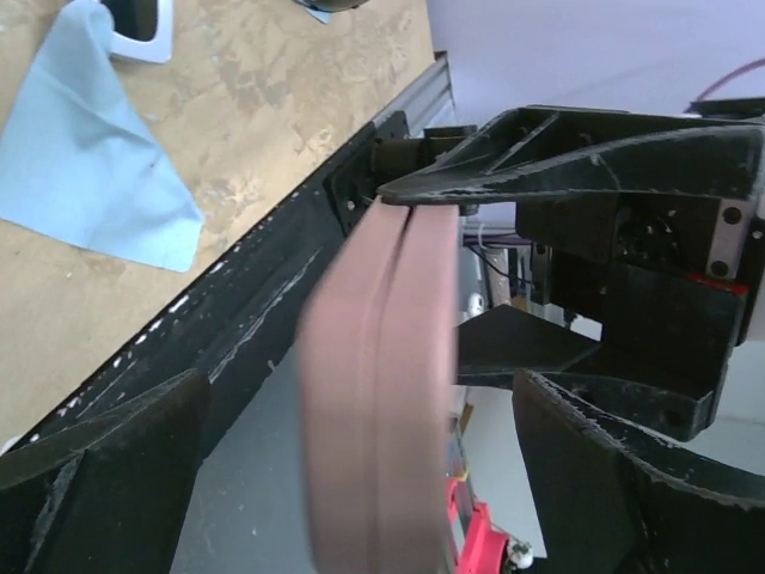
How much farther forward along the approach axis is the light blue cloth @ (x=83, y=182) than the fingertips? 154 millimeters
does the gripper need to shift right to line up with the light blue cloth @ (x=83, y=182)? no
